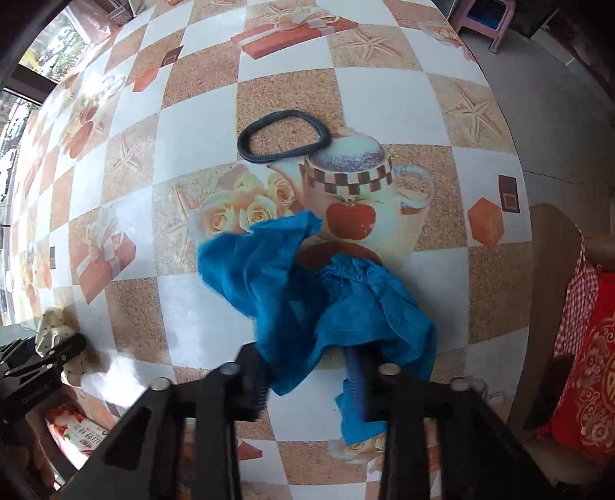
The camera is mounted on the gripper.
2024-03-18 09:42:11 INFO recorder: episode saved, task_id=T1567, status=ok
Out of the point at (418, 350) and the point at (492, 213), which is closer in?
The point at (418, 350)

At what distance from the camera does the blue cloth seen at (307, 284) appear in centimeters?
11 cm

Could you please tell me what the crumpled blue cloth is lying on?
A table with a patterned covering

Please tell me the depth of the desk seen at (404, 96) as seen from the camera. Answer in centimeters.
11 cm

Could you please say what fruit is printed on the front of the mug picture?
A red apple

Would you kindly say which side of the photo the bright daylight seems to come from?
The bright daylight seems to come from the left side.

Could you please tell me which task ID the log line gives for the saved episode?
The task ID given in the log line is T1567.

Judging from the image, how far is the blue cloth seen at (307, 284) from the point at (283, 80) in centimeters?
13 cm

